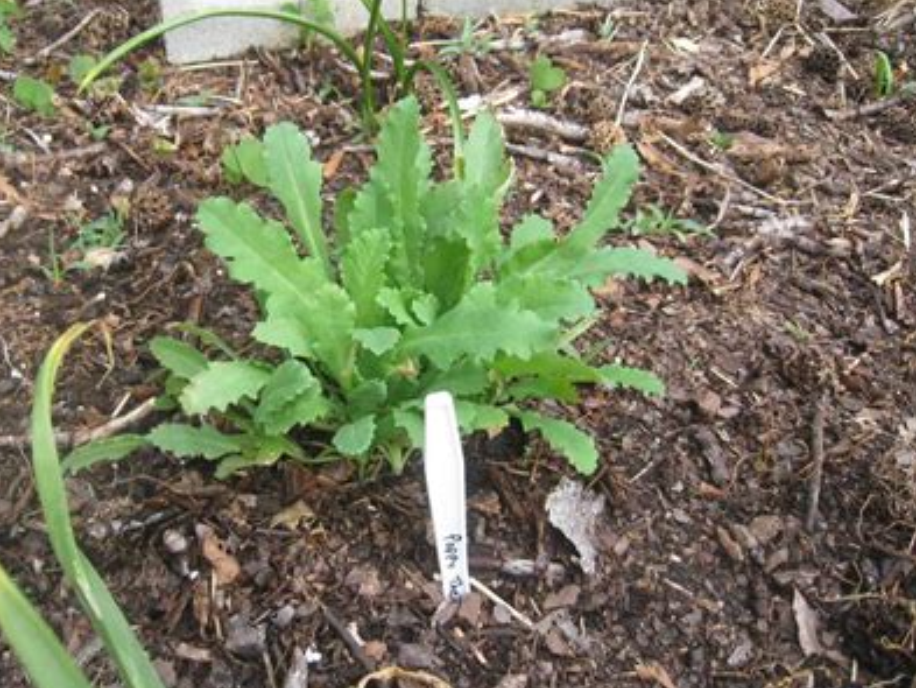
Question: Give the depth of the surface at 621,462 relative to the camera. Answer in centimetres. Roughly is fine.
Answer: 77

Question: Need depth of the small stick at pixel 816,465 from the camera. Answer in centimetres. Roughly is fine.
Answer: 77

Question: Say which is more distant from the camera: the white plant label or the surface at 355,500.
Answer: surface at 355,500

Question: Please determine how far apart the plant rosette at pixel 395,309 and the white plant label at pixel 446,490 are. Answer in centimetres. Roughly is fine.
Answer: 11

